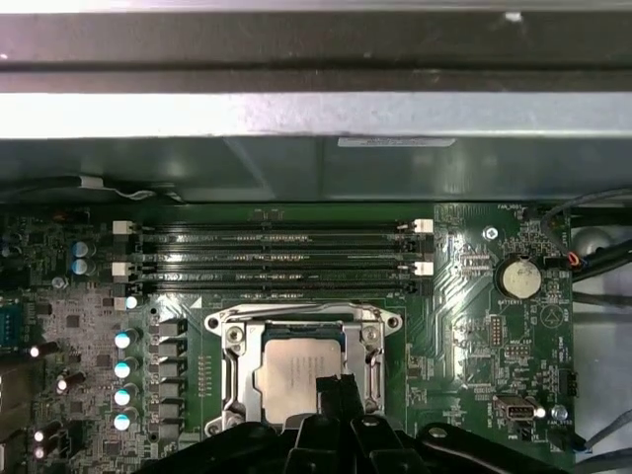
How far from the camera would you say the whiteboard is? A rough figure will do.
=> I can't spot any whiteboard.
